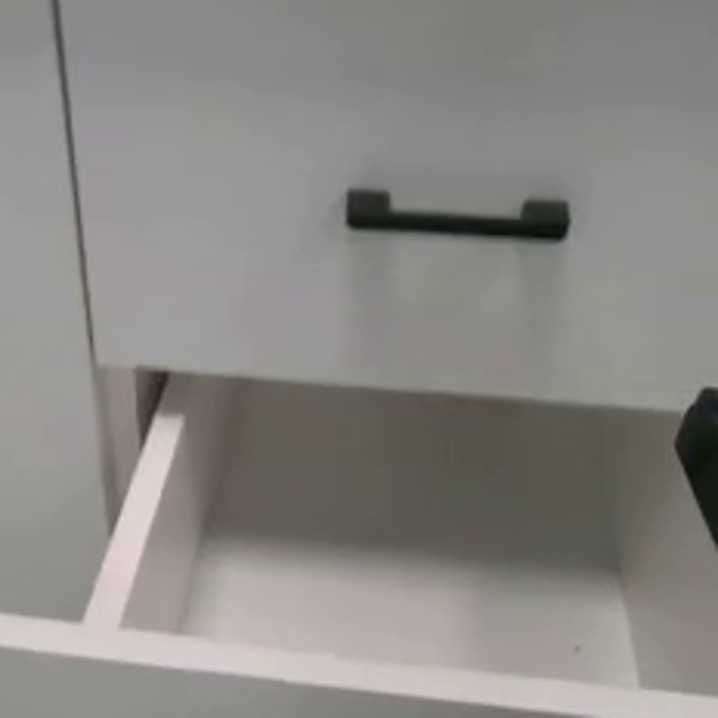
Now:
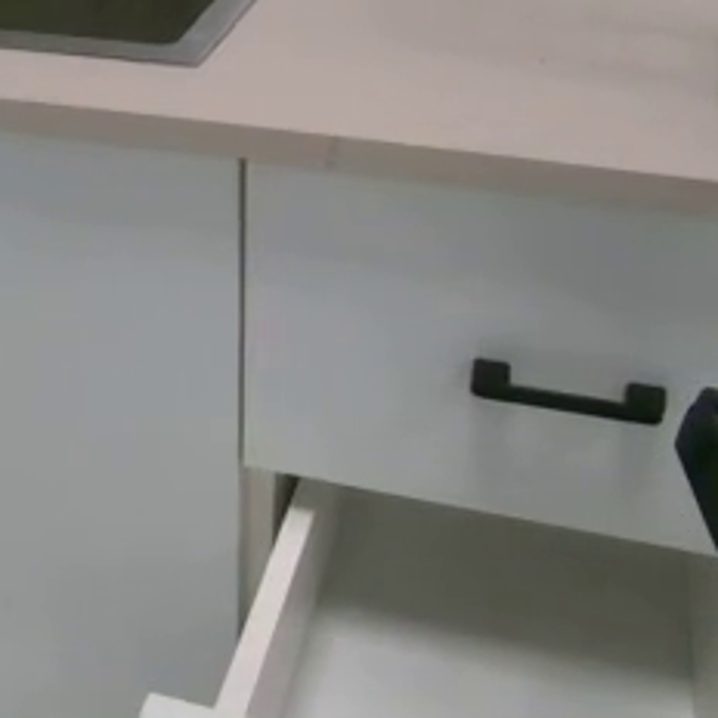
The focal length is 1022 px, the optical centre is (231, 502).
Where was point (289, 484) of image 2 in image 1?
[154, 382]
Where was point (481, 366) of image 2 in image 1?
[356, 199]
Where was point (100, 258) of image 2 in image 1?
out of view
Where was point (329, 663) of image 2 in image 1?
[223, 600]
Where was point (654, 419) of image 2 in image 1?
[556, 235]
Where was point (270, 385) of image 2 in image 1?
[115, 251]
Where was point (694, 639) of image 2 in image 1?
[620, 531]
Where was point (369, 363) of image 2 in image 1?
[227, 208]
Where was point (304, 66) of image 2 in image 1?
out of view
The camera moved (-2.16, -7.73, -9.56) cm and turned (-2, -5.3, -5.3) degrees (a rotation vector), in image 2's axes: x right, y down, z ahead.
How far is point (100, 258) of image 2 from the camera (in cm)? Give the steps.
In image 1: out of view, so can't triangulate
Depth by eye ≈ 58.2 cm
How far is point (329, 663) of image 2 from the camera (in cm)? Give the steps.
In image 1: (223, 600)
Lens distortion: small
Corrected for the turn = (223, 600) rotated by (2, 5.3, 5.3) degrees = (310, 568)
Parallax in y = 568 − 663 = -95 px
Pixels from centre = 568 − 502 = 66 px
Depth = (focal length × move down − pixels from centre × move ahead) / parallax = (1022 × (-7.73) − 66 × (-9.56)) / (-95) = (-7900.06 − (-630.96)) / (-95) = -7269.1 / (-95) = 76.5 cm
